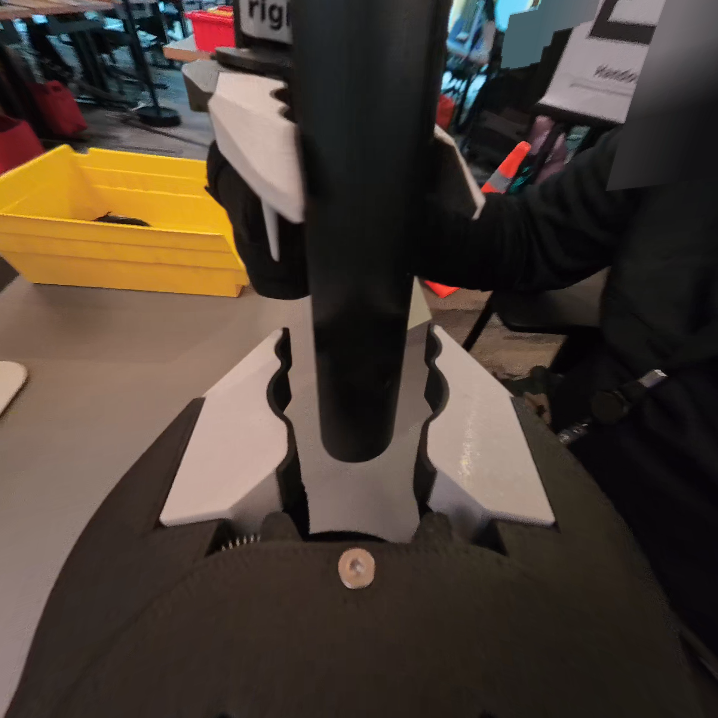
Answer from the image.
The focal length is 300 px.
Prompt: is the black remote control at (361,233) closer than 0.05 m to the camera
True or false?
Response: False.

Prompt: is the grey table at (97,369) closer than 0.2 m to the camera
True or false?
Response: False.

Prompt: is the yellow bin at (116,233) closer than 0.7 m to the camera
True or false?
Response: True.

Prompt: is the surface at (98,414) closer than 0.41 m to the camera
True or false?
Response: True.

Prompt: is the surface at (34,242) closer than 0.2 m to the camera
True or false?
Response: False.

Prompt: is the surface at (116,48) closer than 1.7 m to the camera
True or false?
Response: False.

